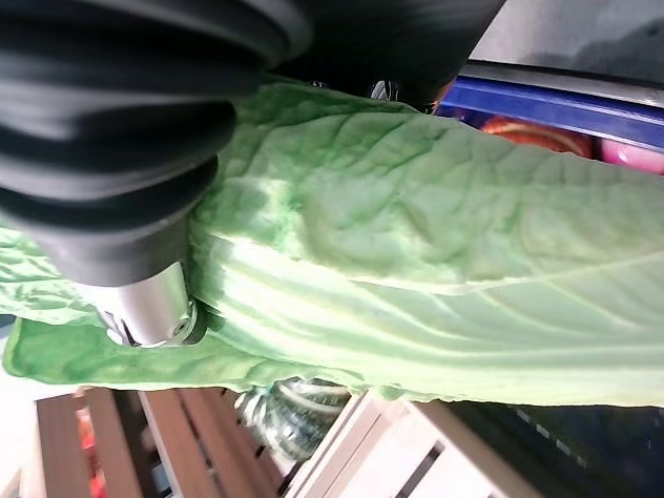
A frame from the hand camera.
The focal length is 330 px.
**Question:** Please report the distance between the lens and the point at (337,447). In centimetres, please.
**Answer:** 37.8 cm

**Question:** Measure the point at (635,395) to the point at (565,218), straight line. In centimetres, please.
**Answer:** 6.1 cm

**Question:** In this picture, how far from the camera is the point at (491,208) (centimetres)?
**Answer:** 8.3 cm

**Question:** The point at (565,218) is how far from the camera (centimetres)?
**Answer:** 8.2 cm

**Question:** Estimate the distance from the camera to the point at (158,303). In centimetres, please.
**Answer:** 8.2 cm

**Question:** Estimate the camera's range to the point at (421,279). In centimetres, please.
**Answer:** 8.2 cm

